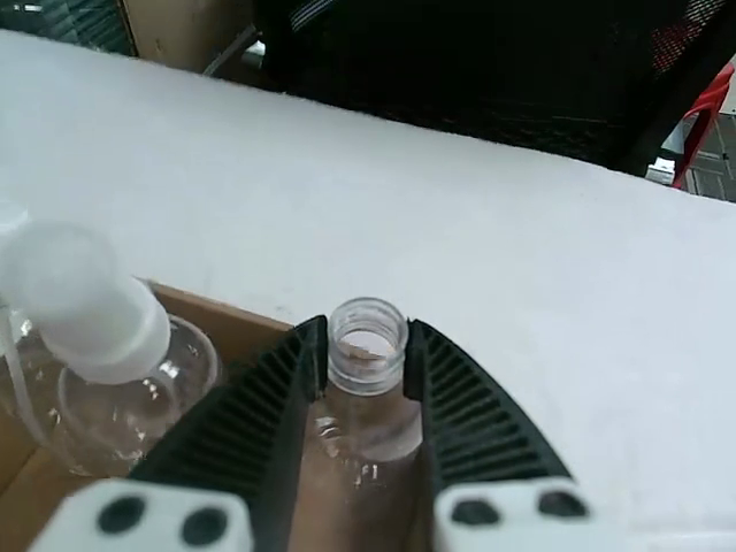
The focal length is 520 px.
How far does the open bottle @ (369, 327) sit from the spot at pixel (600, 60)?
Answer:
around 384 millimetres
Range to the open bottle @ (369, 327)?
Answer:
around 150 millimetres
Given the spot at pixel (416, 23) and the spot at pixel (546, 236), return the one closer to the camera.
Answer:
the spot at pixel (546, 236)
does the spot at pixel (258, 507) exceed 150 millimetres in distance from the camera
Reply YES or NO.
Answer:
NO
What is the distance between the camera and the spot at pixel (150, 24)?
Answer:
around 1157 millimetres
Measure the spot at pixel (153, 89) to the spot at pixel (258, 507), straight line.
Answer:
around 445 millimetres
